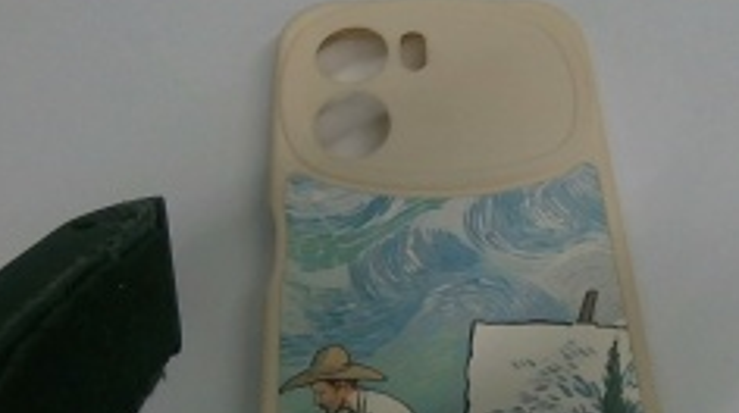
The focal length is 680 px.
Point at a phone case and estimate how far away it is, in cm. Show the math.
Pixel: (455, 305)
Endpoints: (273, 275), (634, 275)
Span in pixels = 634 - 273 = 361 px
Actual span: about 8.2 cm
Distance from the camera = focal length * actual span / span in pixels = 680 * 8.2 / 361 = 15.4 cm
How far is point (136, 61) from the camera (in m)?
0.19
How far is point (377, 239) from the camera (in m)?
0.16
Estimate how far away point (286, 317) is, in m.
0.15
